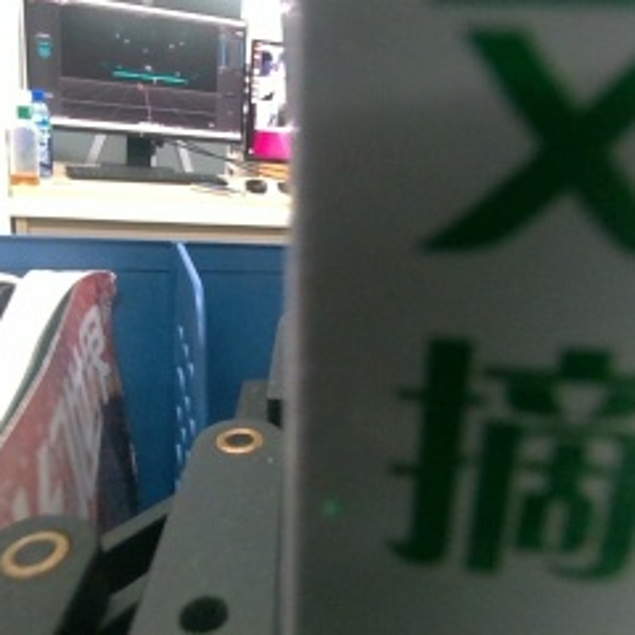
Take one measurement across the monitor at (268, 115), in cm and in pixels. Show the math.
True span ≈ 34.8 cm
Opposite edges: (268, 41), (268, 160)
Apparent span = 160 - 41 = 119 px
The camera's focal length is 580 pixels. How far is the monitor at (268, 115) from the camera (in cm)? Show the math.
Distance = focal length * true span / apparent span = 580 * 34.8 / 119 = 169.6 cm
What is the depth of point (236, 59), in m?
1.719
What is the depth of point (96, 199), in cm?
133.2
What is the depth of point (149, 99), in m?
1.679
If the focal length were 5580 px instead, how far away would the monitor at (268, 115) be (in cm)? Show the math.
Distance = focal length * true span / apparent span = 5580 * 34.8 / 119 = 1631.8 cm
